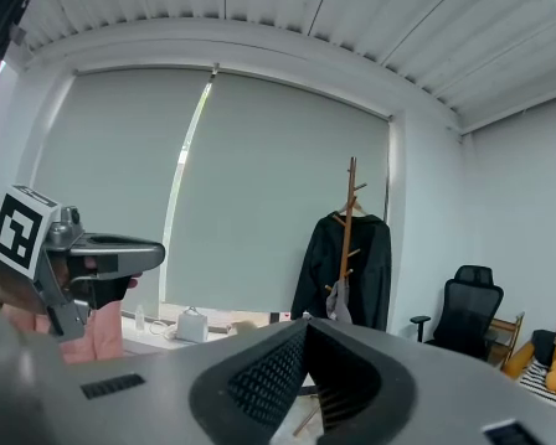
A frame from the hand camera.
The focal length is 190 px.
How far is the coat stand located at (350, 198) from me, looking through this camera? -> 1.01 meters
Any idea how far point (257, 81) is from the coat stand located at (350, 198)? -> 1.40 meters
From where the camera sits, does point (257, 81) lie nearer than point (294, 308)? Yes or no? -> no
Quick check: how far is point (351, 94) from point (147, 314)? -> 2.62 meters
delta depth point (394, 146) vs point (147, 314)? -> 0.29 meters
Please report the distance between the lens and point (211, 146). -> 1.43 meters
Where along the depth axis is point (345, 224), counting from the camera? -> 1.00 meters
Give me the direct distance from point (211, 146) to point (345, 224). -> 1.17 meters
